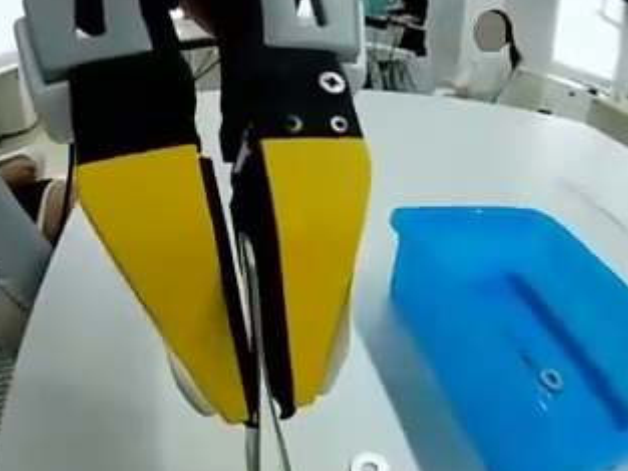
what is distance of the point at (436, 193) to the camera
40.2 cm
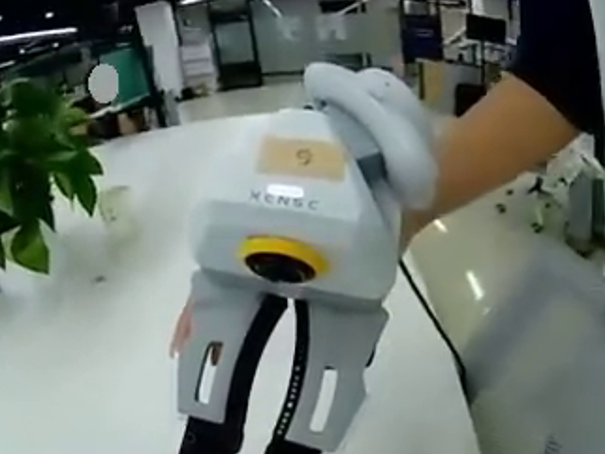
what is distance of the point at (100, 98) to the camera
159.9 cm
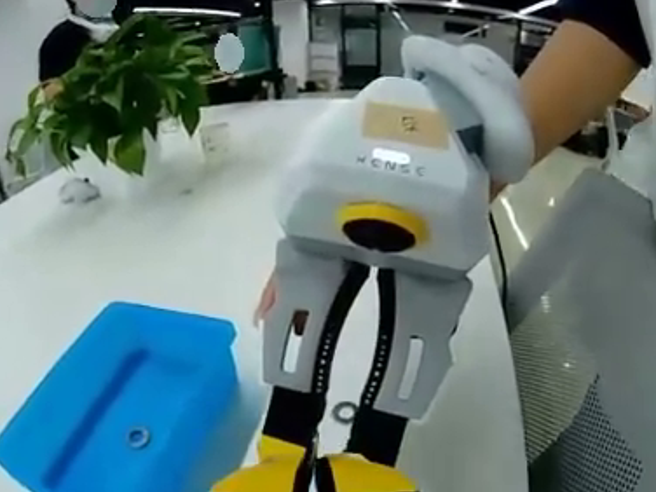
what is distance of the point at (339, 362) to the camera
28.3 cm
